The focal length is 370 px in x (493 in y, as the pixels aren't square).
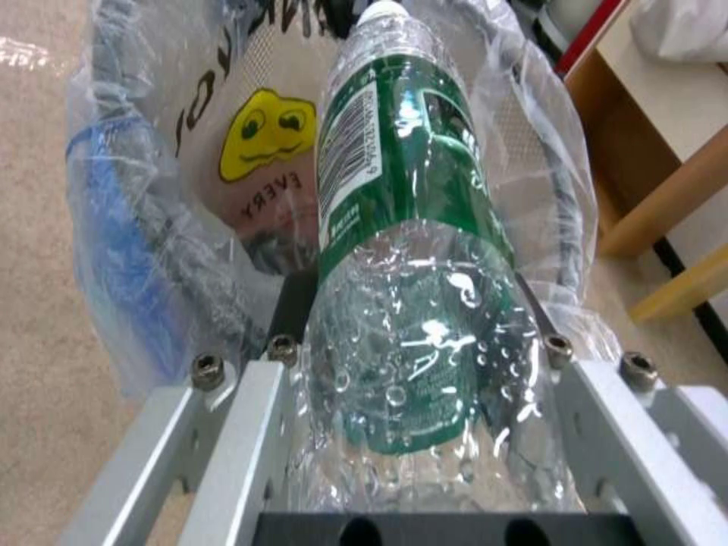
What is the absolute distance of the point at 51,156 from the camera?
1.525 feet

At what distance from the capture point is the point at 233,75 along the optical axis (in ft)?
0.81

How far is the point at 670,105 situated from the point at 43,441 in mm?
1320

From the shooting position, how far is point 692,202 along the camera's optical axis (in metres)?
1.09

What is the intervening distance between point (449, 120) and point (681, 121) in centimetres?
115.8

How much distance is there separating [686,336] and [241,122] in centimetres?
142.8

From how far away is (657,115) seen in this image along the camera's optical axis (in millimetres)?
971

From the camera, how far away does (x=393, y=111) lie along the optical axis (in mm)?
109

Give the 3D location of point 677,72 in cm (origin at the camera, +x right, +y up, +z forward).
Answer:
(79.2, 38.3, 93.4)

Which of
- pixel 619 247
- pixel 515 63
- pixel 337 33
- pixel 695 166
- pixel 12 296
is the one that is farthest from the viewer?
pixel 619 247

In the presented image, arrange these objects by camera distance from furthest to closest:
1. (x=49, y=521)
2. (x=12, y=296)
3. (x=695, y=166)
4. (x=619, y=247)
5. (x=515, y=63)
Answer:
(x=619, y=247), (x=695, y=166), (x=12, y=296), (x=49, y=521), (x=515, y=63)

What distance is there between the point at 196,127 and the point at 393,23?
6.04 inches

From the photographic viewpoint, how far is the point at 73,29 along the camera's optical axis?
22.44 inches

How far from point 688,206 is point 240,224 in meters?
1.34

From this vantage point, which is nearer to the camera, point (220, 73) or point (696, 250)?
point (220, 73)

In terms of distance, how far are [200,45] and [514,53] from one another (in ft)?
0.59

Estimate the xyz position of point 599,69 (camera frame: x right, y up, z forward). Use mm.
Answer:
(731, 479, 1146)

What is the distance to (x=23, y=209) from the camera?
421mm

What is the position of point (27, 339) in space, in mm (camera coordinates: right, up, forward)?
(-339, -50, 369)

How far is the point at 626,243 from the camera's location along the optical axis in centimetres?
113.4

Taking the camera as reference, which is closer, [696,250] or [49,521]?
[49,521]

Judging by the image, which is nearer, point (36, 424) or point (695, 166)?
point (36, 424)

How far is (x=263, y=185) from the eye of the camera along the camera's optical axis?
1.043ft
